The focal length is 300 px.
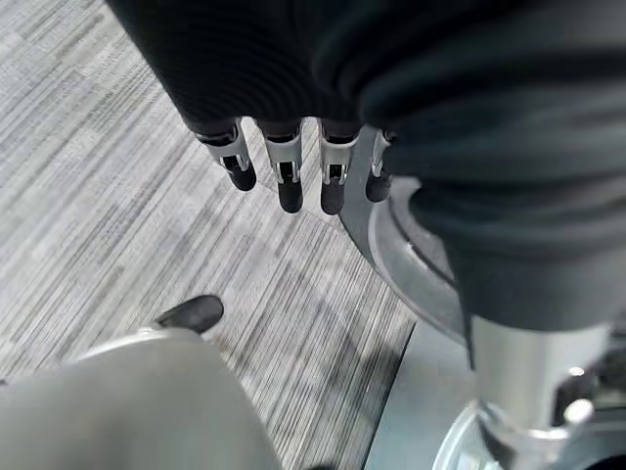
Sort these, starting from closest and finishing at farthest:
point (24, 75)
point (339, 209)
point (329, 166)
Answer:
point (329, 166)
point (339, 209)
point (24, 75)

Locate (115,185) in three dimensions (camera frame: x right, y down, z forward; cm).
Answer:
(-33.5, -11.1, 50.1)

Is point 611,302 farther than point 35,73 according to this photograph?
No

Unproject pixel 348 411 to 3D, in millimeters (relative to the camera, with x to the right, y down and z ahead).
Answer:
(52, 287, 551)

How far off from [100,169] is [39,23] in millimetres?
279

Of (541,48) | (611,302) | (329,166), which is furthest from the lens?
(329,166)

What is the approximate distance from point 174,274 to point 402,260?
382 millimetres

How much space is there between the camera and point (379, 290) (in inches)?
24.39

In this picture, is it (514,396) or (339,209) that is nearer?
(514,396)

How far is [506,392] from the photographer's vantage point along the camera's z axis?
0.087 metres

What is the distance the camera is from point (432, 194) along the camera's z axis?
0.061m

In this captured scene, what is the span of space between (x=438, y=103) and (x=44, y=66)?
2.317 feet

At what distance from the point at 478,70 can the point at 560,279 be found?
4.8cm

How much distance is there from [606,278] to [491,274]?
2.5 cm

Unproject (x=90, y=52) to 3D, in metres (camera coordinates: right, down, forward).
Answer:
(-0.395, -0.346, 0.519)

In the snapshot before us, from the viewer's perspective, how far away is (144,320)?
481 mm

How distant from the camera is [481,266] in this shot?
59 millimetres

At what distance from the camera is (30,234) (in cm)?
45.6

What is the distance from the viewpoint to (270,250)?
56.1 cm

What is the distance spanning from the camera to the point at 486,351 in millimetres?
84

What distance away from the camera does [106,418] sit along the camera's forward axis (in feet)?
0.635

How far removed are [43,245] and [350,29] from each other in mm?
592

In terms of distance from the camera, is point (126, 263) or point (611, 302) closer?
point (611, 302)
